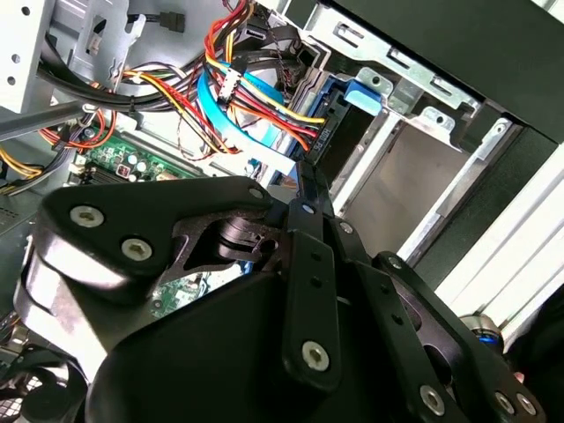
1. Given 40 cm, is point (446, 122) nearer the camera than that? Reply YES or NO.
YES
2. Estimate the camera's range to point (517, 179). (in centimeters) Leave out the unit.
15.7
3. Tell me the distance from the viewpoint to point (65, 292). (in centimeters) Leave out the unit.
6.9
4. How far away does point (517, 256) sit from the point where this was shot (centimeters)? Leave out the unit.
37.5
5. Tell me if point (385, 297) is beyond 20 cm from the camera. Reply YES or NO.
NO
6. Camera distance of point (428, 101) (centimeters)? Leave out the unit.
16.0
